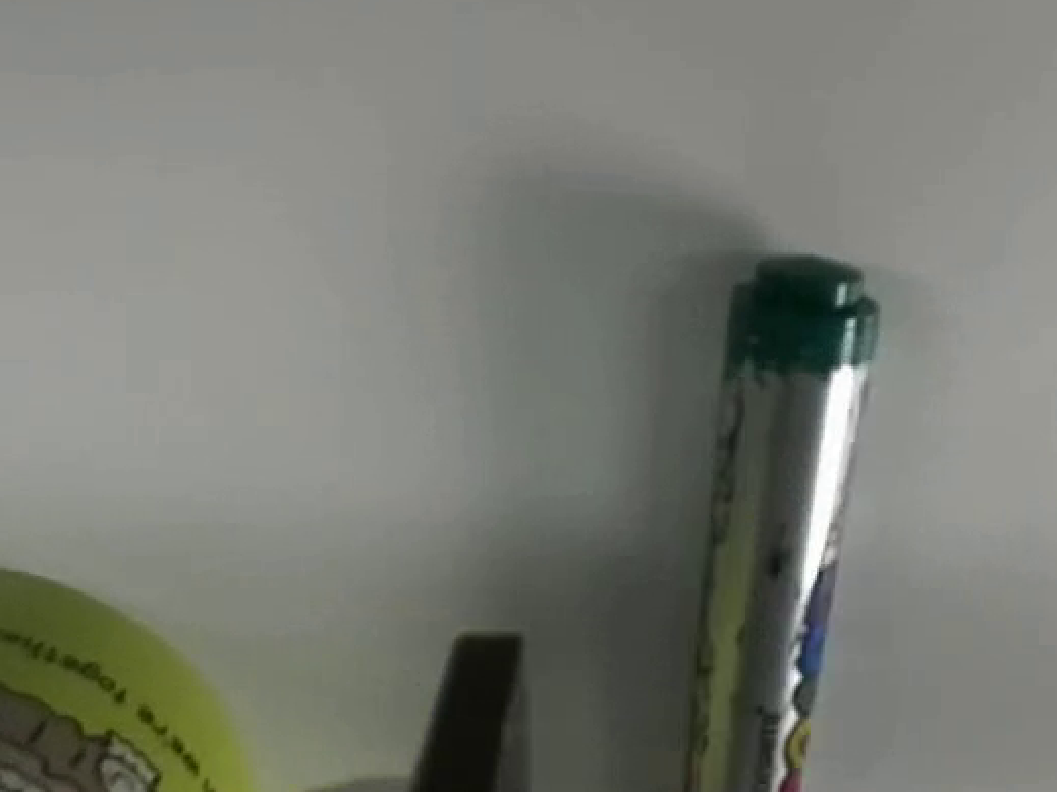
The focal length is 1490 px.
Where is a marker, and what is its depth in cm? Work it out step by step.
Pixel: (774, 589)
Endpoints: (698, 607), (827, 625)
Apparent size = sqrt((827 - 698)**2 + (625 - 607)**2) = 130 px
True size ~ 1.8 cm
Depth = focal length * true size / apparent size = 1490 * 1.8 / 130 = 20.6 cm
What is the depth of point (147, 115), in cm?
19.3
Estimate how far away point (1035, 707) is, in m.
0.232
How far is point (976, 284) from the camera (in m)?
0.207
